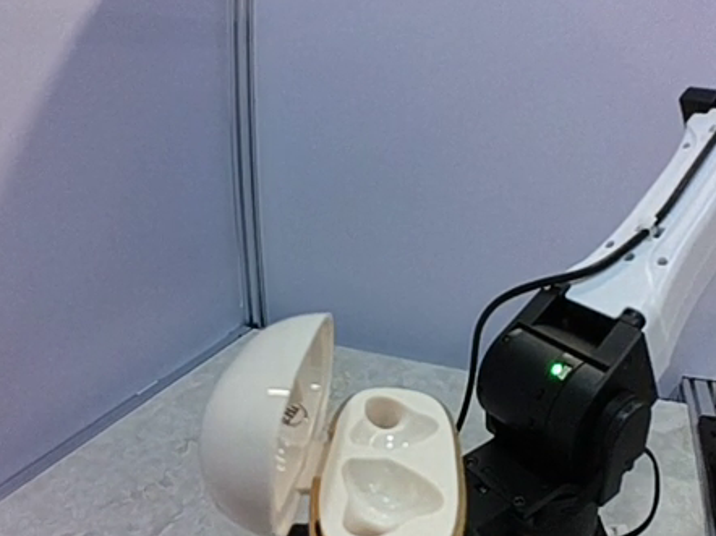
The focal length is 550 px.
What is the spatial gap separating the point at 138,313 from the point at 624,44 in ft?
2.492

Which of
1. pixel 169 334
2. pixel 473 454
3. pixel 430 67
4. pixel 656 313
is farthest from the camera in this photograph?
pixel 169 334

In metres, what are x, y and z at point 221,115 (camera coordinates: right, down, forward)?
(-0.224, -0.247, 0.857)

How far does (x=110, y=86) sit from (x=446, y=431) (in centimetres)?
68.9

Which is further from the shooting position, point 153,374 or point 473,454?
point 153,374

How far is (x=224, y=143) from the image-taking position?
0.876 meters

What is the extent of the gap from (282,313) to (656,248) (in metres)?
0.805

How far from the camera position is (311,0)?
0.794 m

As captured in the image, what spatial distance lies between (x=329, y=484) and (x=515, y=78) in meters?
0.723

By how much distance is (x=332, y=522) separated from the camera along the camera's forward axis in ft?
0.232

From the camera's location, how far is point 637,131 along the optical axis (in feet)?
2.138

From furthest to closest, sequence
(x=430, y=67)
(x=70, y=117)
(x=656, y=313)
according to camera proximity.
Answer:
1. (x=430, y=67)
2. (x=70, y=117)
3. (x=656, y=313)

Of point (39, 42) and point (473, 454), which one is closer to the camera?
point (473, 454)

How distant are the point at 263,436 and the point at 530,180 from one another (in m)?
0.727

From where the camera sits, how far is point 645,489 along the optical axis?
1.667 ft

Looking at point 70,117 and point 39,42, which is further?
point 70,117

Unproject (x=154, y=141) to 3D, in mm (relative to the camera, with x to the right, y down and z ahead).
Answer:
(-287, -177, 728)

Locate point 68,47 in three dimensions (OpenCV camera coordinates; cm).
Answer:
(-34.7, -26.1, 56.2)

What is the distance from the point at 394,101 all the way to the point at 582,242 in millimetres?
340

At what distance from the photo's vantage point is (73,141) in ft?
1.957

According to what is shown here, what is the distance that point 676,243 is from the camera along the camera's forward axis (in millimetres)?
248

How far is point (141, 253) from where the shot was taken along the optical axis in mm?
734

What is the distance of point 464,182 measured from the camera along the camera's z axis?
0.779 metres
